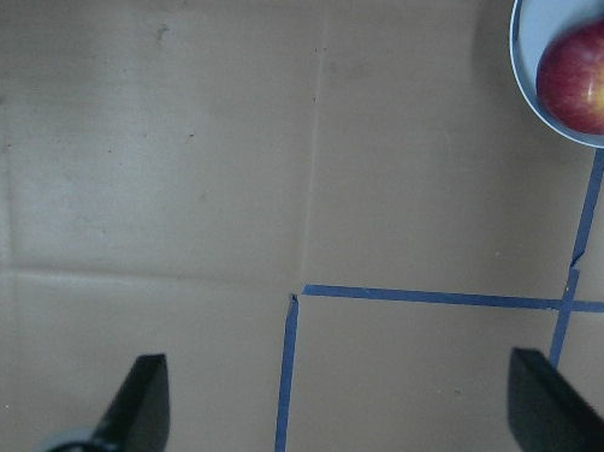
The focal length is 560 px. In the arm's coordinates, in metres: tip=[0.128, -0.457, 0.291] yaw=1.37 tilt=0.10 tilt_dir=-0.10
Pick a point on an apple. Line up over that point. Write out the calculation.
Apple: at (599, 85)
Where the gripper would land: (307, 162)
Error right in the image: about 0.191 m
Error up in the image: about 0.061 m
Image right, in the arm's axes = (cos(yaw), sin(yaw)) = (cos(1.37), sin(1.37)) = (0.199, 0.980)
Image up, in the arm's axes = (-sin(yaw), cos(yaw)) = (-0.980, 0.199)
Move = error right * image right + error up * image up = 0.191 * (0.199, 0.980) + 0.061 * (-0.980, 0.199) = (-0.022, 0.199) m
New position = tip + move = (0.128, -0.457) + (-0.022, 0.199) = (0.106, -0.258) m
Distance to move = sqrt((-0.022)^2 + 0.199^2) = 0.200 m
Lined up before the move (within 0.02 m)? 0.200 >= 0.02, so no
